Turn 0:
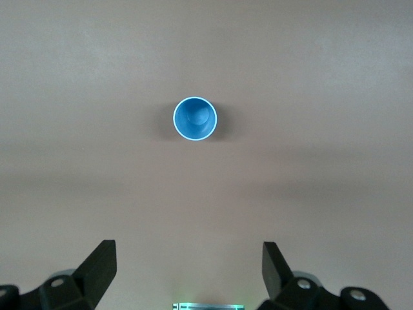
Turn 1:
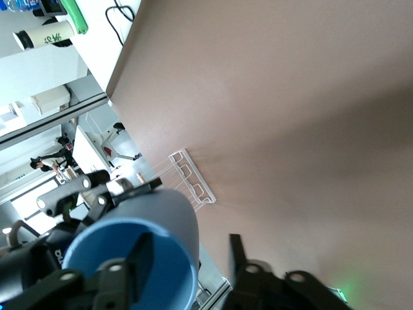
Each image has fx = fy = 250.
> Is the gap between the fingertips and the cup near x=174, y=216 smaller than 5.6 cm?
yes
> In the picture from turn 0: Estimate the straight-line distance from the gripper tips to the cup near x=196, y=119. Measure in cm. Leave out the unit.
40.8
